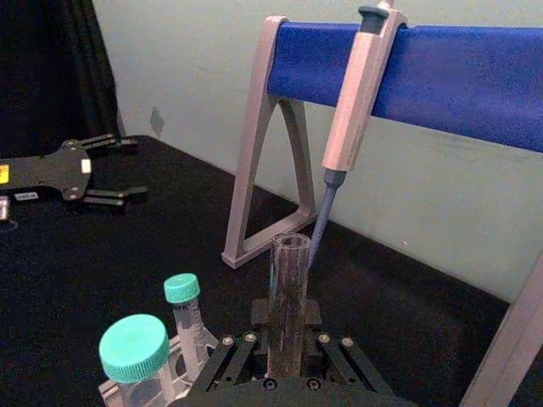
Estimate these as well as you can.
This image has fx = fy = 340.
the point at x=107, y=263 range from camera (millimetres): 419
the point at x=34, y=184 depth (millimetres): 313
sensor-to-point at x=379, y=353 distance (millimetres): 311
